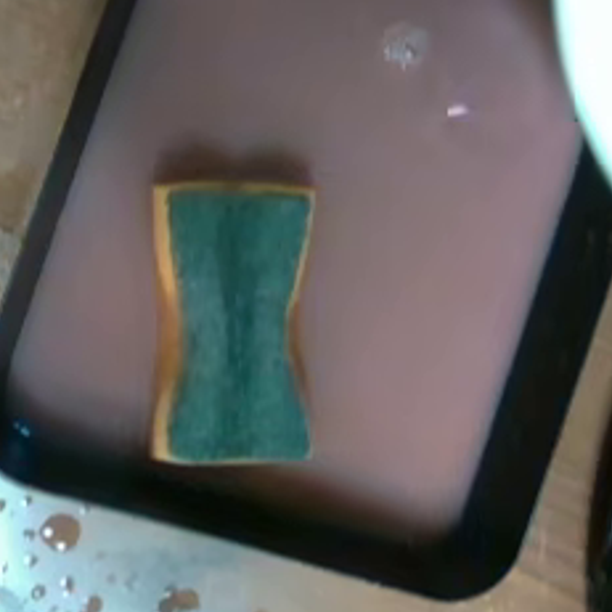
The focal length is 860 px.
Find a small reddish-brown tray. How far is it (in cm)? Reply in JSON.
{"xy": [290, 75], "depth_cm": 30.4}
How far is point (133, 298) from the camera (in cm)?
29.8
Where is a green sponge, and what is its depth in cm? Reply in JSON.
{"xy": [234, 321], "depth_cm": 28.0}
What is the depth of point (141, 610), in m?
0.307
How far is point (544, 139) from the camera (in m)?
0.324
